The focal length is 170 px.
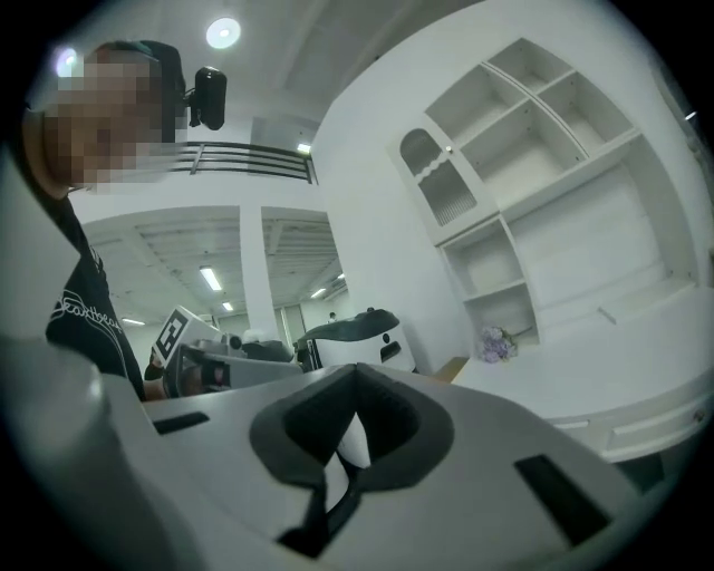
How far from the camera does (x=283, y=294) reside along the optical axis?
15.750ft

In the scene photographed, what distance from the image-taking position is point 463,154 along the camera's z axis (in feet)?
1.809

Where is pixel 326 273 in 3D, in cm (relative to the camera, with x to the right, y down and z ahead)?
(-86.7, -26.5, 474.0)

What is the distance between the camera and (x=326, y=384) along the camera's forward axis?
0.271 feet

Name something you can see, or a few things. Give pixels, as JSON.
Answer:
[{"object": "desk", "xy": [625, 380]}]

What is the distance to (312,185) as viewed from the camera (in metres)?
1.982

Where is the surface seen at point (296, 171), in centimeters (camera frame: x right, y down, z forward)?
(-87.2, -161.4, 209.3)

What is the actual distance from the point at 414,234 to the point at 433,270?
274 mm

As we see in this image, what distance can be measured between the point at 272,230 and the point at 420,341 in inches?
87.67

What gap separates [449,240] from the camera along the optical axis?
0.646m

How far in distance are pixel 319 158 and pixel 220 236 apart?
1.749 metres

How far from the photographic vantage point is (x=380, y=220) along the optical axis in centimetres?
129.6

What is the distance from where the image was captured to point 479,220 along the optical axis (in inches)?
20.59

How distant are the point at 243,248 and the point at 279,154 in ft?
5.832

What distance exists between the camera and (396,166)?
0.777 meters

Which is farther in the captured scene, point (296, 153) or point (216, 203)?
point (296, 153)

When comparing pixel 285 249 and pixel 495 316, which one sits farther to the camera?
pixel 285 249
